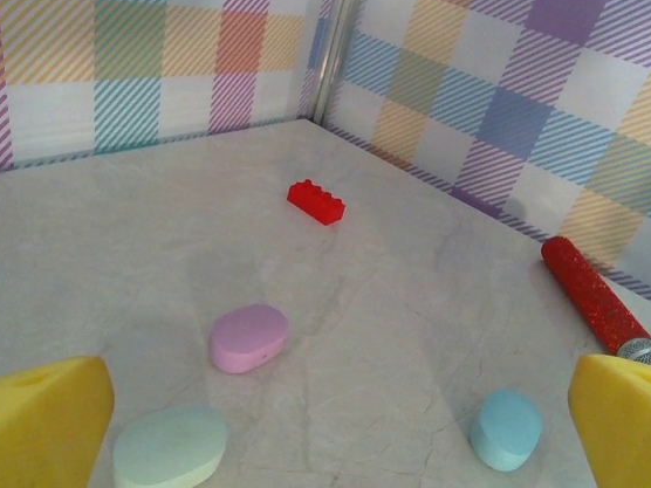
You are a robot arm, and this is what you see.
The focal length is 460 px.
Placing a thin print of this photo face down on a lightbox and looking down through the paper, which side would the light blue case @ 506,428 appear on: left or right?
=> left
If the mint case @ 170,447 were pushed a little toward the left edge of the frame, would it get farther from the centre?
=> yes
